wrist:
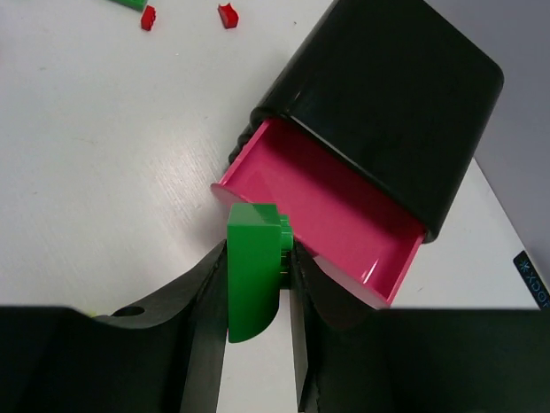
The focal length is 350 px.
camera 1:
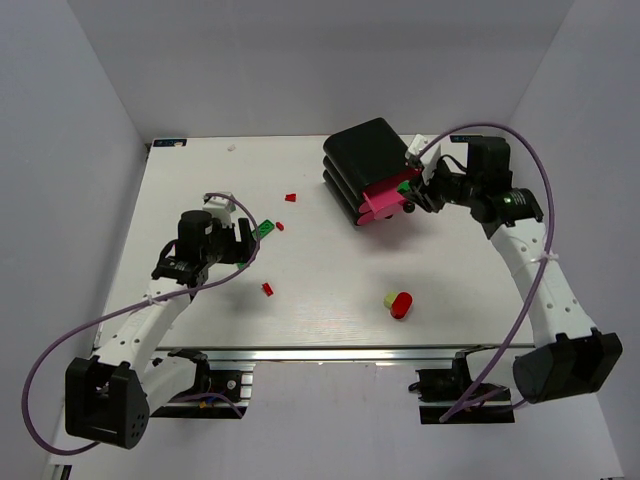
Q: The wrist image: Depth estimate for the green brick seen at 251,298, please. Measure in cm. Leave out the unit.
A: 13.0
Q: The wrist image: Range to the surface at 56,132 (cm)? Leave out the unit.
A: 38.7
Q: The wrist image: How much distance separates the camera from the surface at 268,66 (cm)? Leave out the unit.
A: 47.7
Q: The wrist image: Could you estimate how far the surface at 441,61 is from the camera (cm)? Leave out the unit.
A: 31.9
